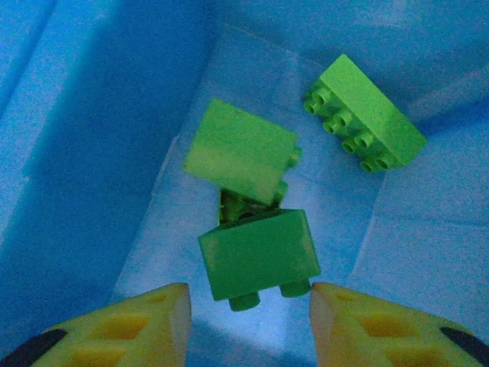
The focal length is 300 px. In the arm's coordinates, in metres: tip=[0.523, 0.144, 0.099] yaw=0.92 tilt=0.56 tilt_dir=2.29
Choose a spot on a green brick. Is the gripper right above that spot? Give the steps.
Green brick: pixel (258, 256)
Where the gripper would land: (250, 297)
Offset right in the image ~ 0.001 m
Offset up in the image ~ 0.013 m
Image right, in the arm's axes = (cos(yaw), sin(yaw)) = (cos(0.92), sin(0.92)) = (0.606, 0.796)
Image up, in the arm's axes = (-sin(yaw), cos(yaw)) = (-0.796, 0.606)
Move = offset right * image right + offset up * image up = 0.001 * (0.606, 0.796) + 0.013 * (-0.796, 0.606) = (-0.010, 0.009) m
New position = tip + move = (0.523, 0.144) + (-0.010, 0.009) = (0.513, 0.153) m
Length of the move = sqrt((-0.010)**2 + 0.009**2) = 0.013 m
Lined up (within 0.02 m)? 0.013 < 0.02, so yes
